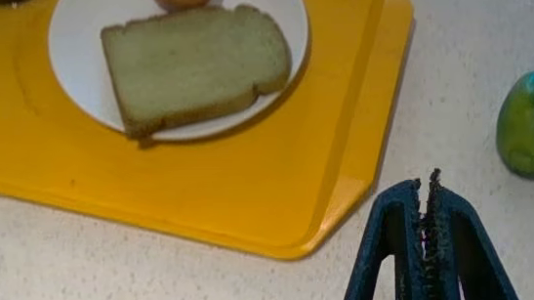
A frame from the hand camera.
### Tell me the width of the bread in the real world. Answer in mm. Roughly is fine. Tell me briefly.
134 mm

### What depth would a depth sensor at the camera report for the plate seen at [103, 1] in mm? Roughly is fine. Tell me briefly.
About 507 mm.

